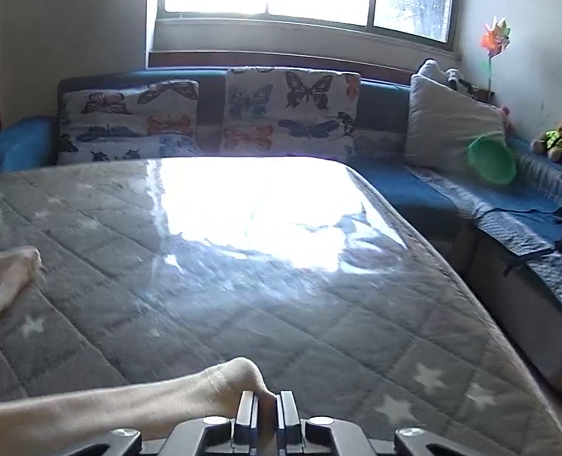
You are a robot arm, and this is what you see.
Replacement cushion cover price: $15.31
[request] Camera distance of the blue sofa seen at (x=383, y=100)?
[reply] around 2.0 metres
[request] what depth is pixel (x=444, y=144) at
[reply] around 1.9 metres
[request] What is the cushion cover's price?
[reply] $15.31
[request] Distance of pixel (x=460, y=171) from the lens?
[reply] around 1.9 metres
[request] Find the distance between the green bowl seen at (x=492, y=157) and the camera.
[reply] around 1.8 metres
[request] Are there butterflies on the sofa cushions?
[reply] Yes, there are
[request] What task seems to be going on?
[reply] Handling or folding beige cloth
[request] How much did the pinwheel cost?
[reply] I can't tell its price from the photo.
